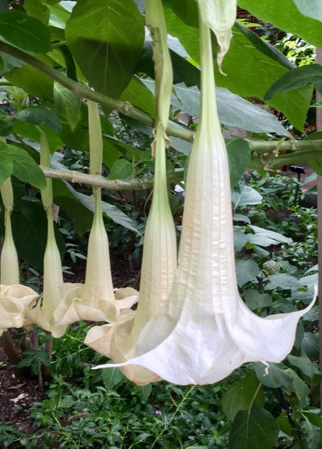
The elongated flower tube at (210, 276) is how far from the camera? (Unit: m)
about 0.548 metres
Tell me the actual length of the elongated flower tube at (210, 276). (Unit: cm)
about 24.1 centimetres
